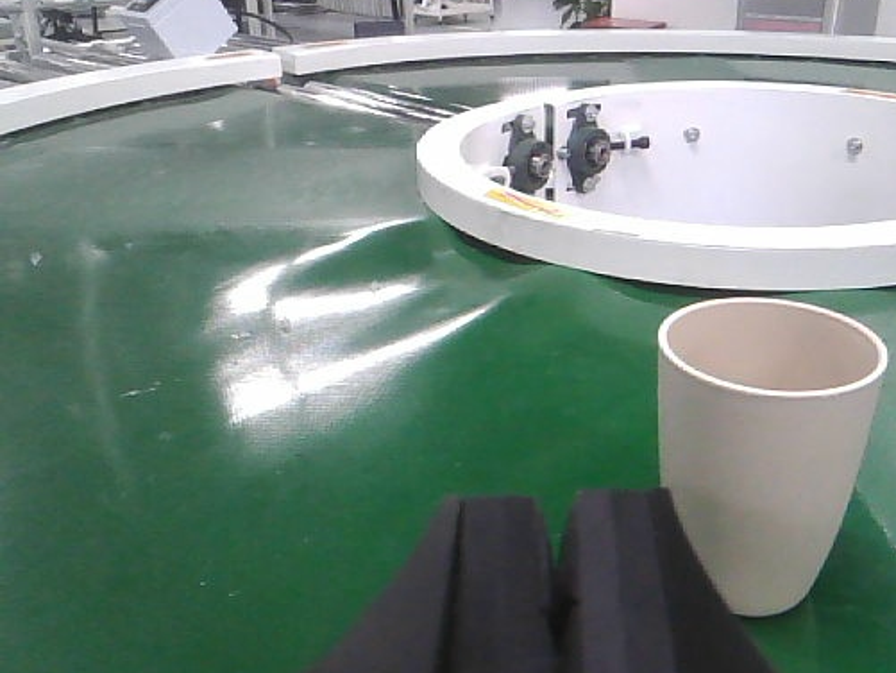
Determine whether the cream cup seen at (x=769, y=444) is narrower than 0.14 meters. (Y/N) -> Y.
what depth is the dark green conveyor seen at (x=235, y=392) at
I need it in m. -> 0.474
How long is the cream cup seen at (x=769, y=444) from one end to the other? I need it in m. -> 0.117
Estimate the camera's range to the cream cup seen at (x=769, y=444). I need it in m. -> 0.284
